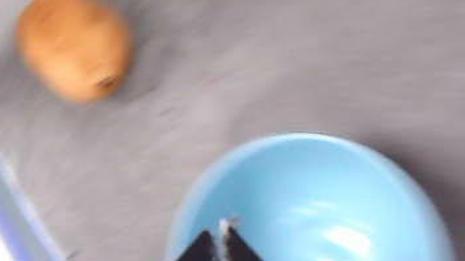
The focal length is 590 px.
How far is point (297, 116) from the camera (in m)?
0.348
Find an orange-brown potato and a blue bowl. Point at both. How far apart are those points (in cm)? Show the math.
Orange-brown potato: at (74, 40), depth ≈ 36.7 cm
Blue bowl: at (346, 228), depth ≈ 31.3 cm
Gap in the image plane ≈ 19.1 cm
Depth gap = 36.7 − 31.3 = 5.4 cm
Straight-line distance = √(gap in the image plane² + depth gap²) = √(19.1² + 5.4²) = 19.8 cm
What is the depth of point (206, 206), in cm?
29.3
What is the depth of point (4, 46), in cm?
46.1
